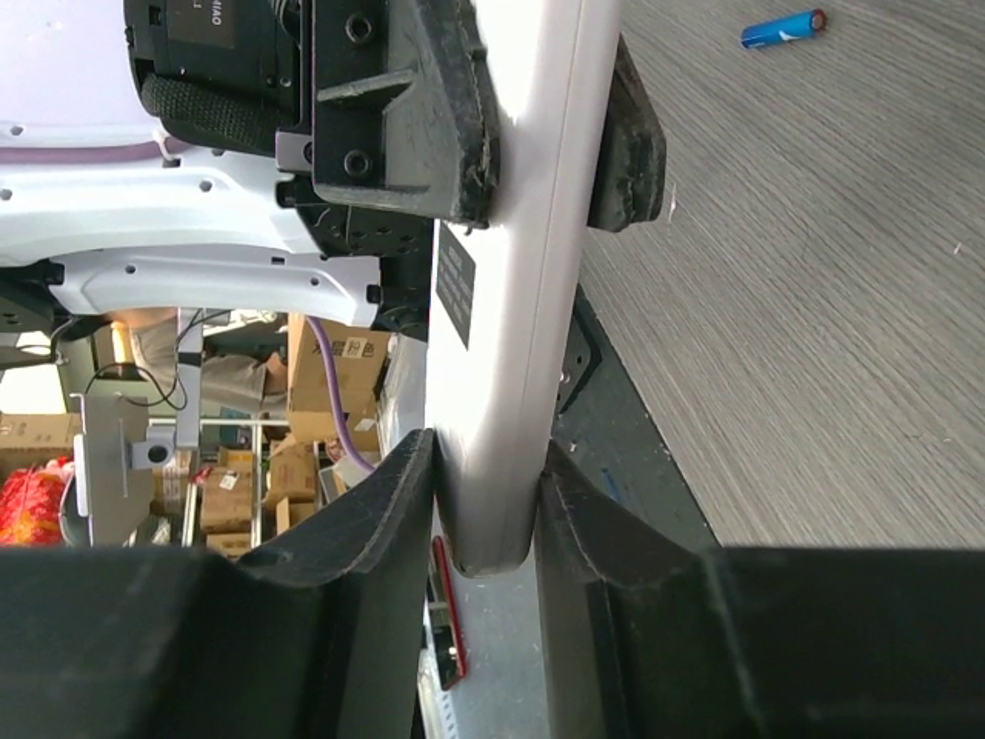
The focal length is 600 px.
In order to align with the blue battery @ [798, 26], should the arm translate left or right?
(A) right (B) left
A
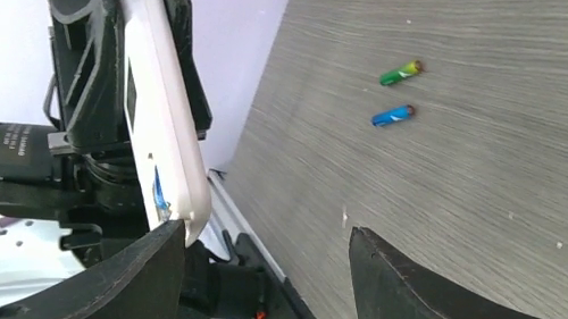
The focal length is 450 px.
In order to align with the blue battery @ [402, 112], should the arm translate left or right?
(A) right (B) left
A
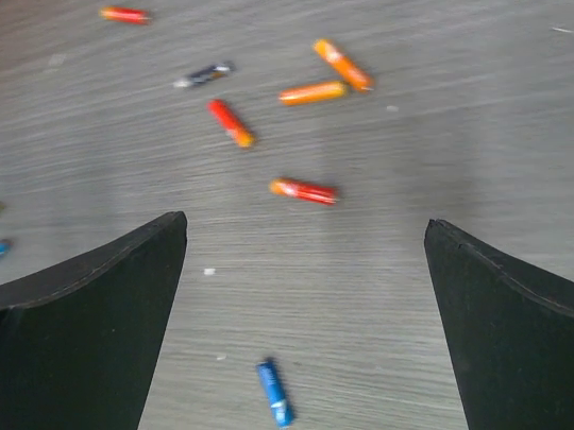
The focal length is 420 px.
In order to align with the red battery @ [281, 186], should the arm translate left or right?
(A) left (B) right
A
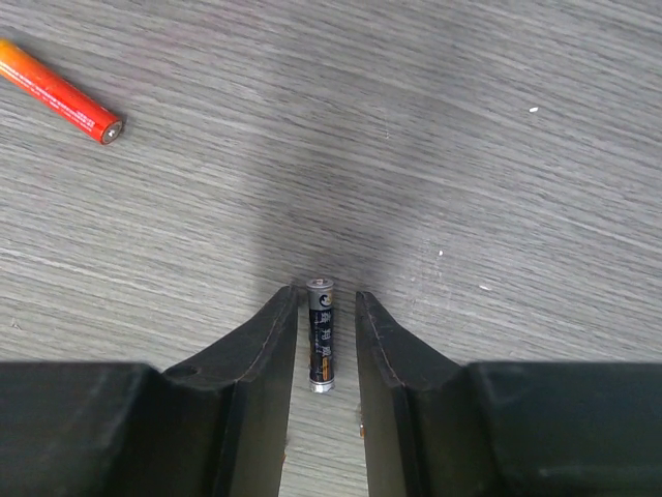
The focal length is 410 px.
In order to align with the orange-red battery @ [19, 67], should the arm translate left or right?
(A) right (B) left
B
